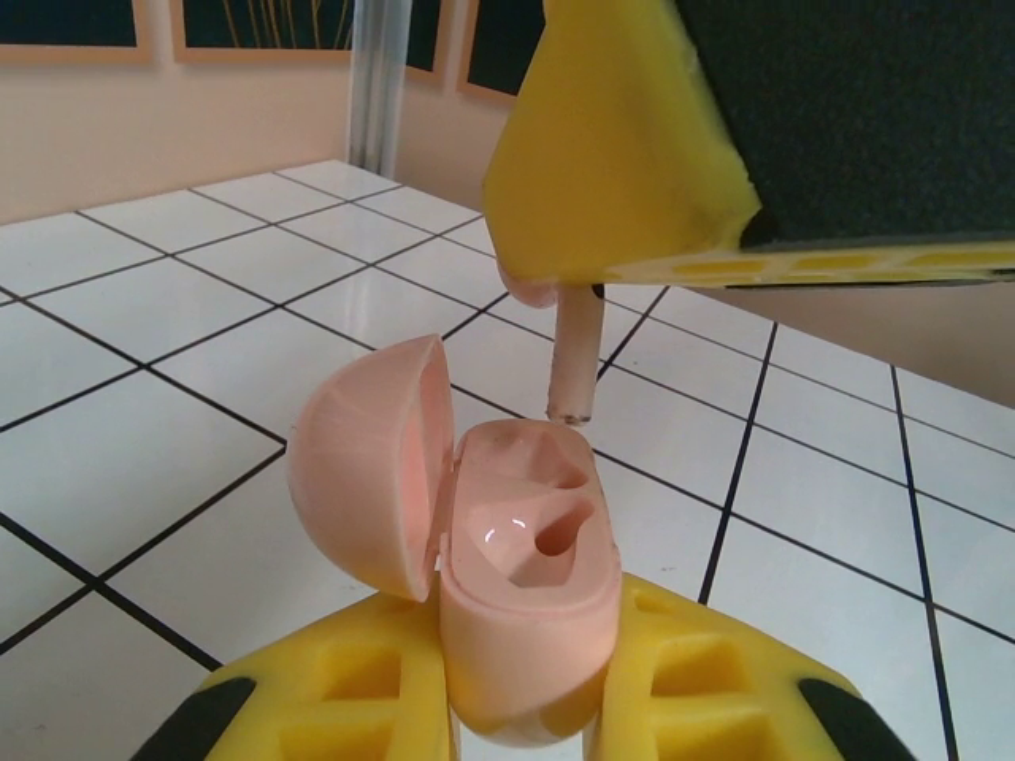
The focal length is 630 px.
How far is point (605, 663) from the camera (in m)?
0.065
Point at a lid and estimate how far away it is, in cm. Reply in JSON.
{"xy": [371, 443], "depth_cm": 6.2}
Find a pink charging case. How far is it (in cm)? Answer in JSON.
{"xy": [509, 508], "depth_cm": 7.7}
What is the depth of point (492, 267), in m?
0.535
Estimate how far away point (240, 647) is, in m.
0.214
